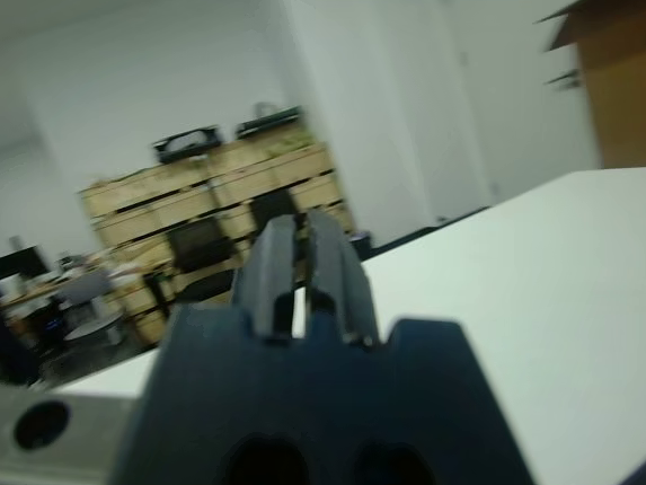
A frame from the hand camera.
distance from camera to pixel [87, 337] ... 200.2 cm
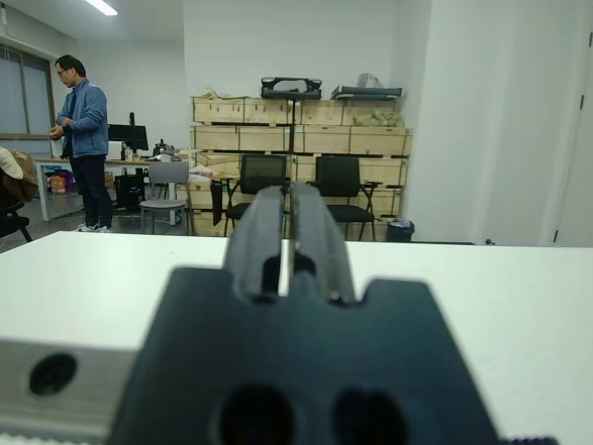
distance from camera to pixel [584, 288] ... 48.7 cm
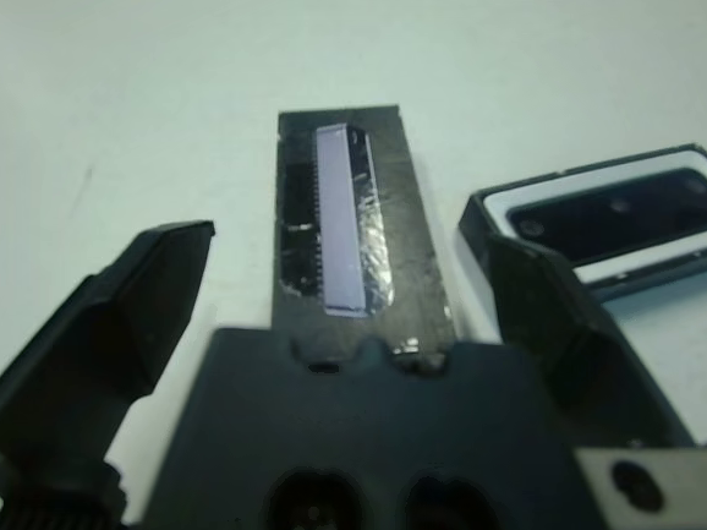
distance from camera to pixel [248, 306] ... 13.7 cm
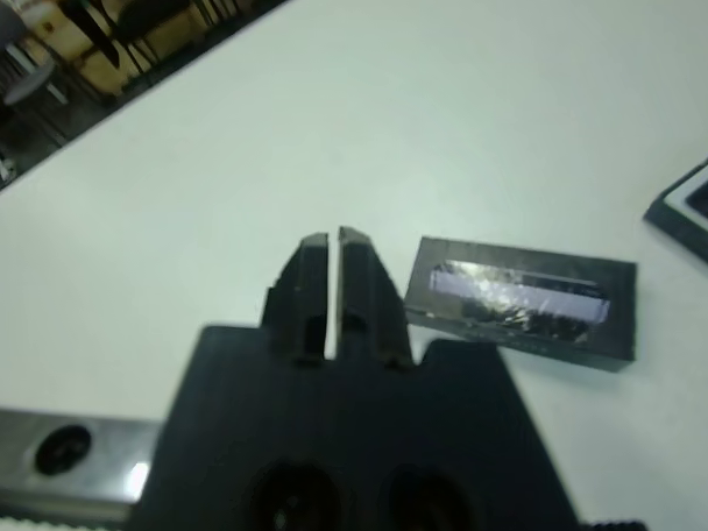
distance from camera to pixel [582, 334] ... 18.1 cm
